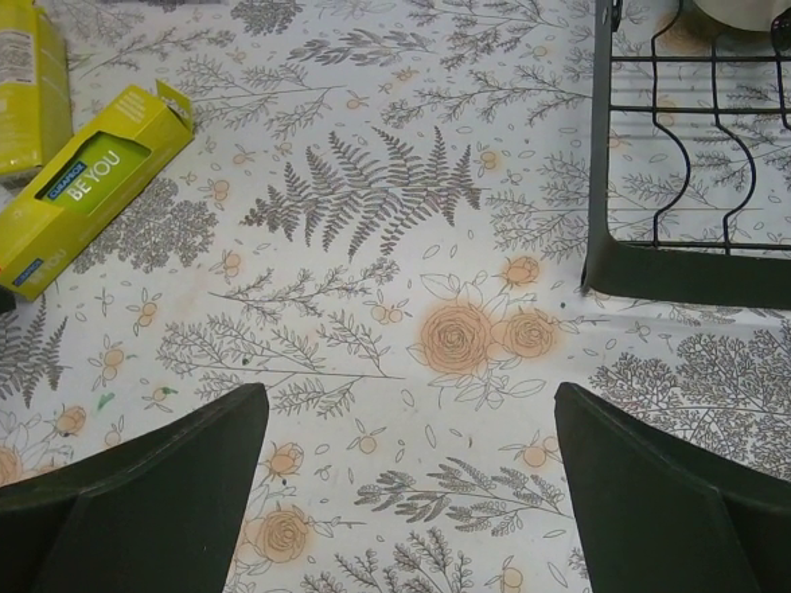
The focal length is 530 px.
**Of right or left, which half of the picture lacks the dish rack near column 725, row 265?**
left

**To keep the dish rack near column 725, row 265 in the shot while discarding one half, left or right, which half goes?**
left

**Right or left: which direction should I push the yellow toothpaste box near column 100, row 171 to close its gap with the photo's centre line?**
right

